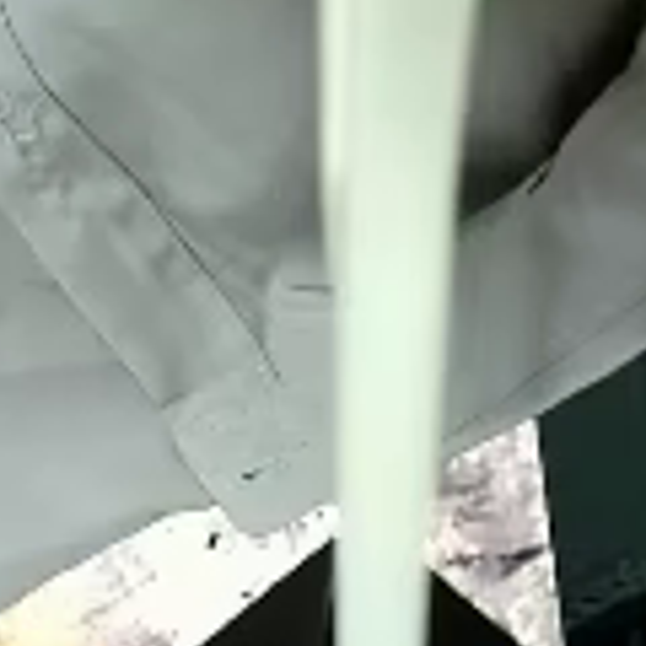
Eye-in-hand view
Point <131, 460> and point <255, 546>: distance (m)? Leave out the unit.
0.036
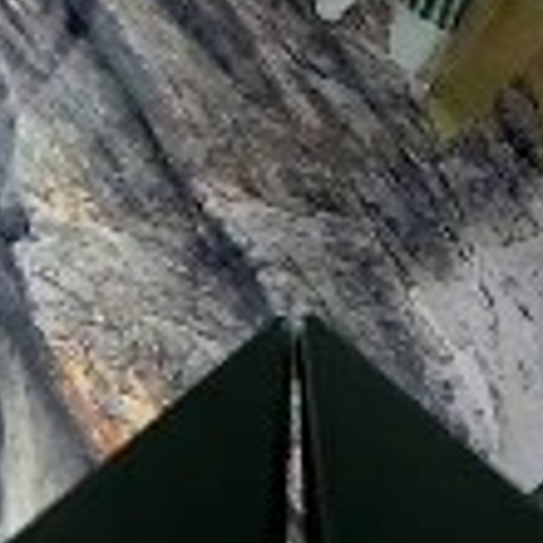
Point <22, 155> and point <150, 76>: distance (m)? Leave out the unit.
0.150
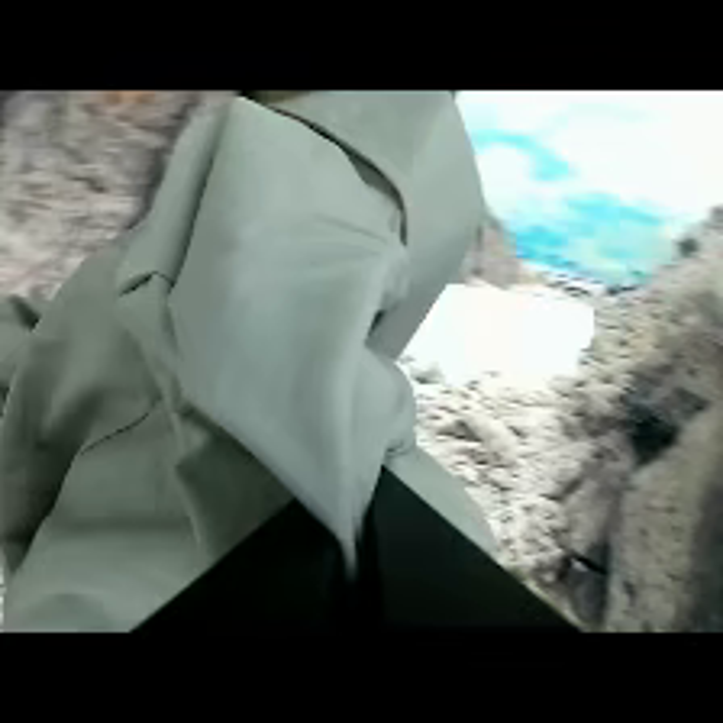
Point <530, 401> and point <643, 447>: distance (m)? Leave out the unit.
0.081
